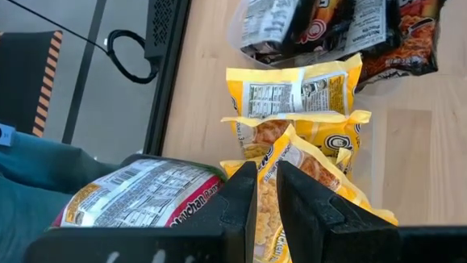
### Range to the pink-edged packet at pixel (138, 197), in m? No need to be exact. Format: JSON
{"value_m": 0.22}

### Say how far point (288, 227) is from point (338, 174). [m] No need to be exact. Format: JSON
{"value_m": 0.14}

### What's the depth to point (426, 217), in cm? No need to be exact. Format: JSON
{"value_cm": 28}

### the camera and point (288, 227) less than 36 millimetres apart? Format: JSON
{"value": false}

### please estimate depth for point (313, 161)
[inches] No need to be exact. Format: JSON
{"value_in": 8}

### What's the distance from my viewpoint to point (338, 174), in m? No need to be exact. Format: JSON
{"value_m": 0.21}

